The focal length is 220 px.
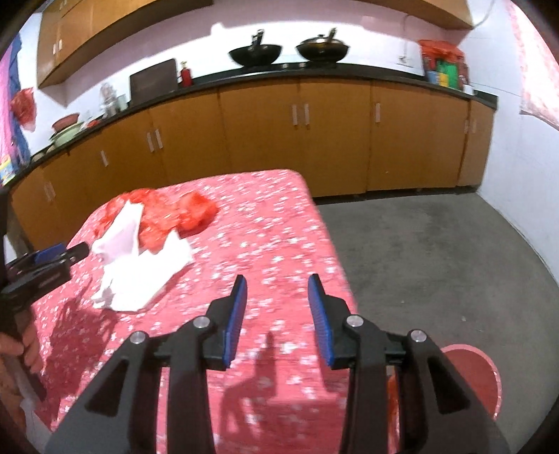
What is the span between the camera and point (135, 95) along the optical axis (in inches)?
45.22

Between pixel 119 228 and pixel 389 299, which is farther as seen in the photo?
pixel 389 299

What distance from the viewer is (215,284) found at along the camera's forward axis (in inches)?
9.17

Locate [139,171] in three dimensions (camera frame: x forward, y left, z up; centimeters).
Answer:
(104.0, 81.4, 32.7)

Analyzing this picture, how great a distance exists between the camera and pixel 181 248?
0.883 ft

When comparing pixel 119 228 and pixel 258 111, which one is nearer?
pixel 119 228

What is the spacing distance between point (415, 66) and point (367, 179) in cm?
121.4

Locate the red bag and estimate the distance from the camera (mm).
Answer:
(173, 213), 289 mm

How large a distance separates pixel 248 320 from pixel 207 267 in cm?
9.6

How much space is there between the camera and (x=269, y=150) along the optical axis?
1.054 meters

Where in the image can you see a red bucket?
[474, 372]

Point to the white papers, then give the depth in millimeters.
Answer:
(138, 270), 254 millimeters

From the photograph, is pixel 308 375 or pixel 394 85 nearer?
pixel 308 375

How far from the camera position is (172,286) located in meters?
0.233

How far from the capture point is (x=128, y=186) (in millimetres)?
1086

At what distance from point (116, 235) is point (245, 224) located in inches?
7.81

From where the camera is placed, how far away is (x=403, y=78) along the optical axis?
80.7cm

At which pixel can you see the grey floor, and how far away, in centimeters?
(438, 245), 89.5 centimeters

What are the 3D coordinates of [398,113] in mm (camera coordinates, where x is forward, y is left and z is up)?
(936, -647, 622)

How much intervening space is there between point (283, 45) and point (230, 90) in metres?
0.731

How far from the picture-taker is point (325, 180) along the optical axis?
117.1 cm
